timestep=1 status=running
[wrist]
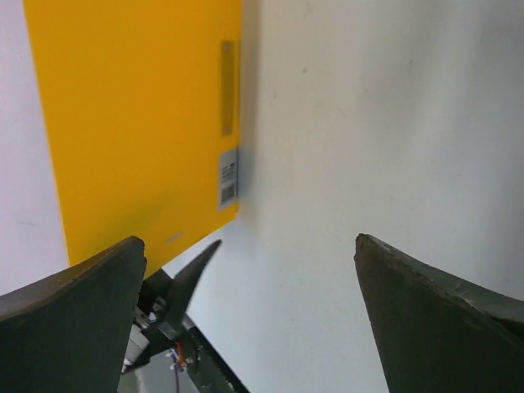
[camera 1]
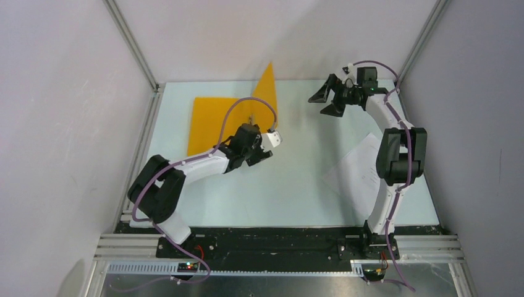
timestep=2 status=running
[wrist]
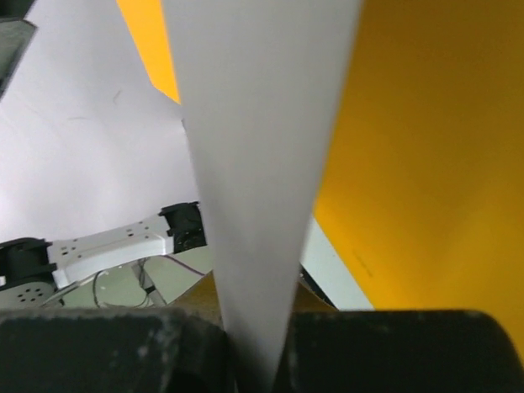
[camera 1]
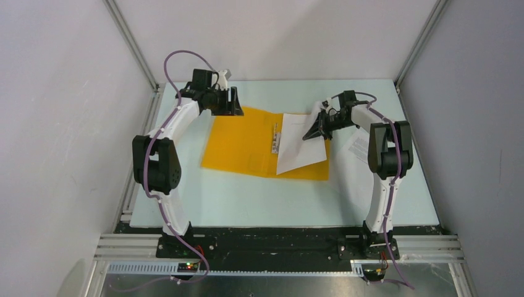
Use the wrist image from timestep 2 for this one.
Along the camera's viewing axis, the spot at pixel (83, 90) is 74.0 cm out.
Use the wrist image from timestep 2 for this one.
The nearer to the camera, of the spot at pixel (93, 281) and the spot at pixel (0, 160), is the spot at pixel (0, 160).
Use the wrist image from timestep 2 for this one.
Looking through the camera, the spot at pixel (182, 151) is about 94.4 cm away.
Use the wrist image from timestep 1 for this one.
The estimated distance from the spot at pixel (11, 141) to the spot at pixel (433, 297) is 83.8 cm.
